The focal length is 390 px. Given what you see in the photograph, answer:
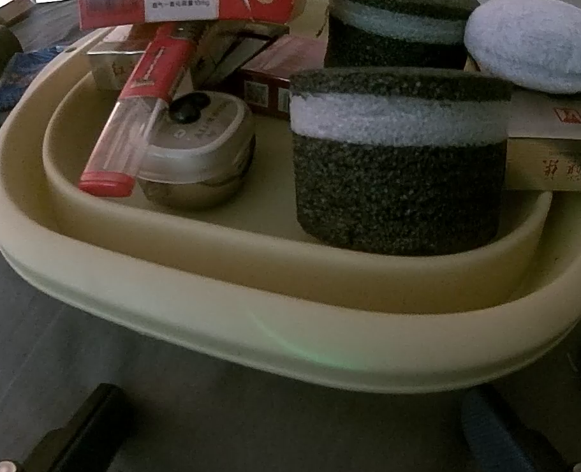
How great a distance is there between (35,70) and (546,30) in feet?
0.91

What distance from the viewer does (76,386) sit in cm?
10.3

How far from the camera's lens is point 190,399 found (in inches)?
4.16

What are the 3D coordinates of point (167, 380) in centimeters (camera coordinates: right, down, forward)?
(-3.8, 4.3, 10.9)

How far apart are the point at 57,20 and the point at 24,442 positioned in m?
0.42

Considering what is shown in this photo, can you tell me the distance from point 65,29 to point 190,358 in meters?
0.37

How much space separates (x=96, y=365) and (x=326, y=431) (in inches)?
2.95

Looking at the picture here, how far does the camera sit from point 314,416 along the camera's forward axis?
10.4 centimetres

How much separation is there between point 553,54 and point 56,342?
0.19 meters

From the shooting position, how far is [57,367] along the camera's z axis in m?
0.11

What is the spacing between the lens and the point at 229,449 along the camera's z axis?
9.7 centimetres

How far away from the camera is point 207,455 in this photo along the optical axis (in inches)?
3.74

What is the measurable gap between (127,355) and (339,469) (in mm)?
74

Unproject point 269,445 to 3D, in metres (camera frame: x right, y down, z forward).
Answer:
(-0.006, 0.058, 0.098)

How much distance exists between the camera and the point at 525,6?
9.3 centimetres

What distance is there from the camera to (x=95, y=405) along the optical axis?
89 mm

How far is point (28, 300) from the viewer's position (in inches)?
4.76

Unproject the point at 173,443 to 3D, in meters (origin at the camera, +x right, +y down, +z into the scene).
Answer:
(-0.034, 0.059, 0.097)
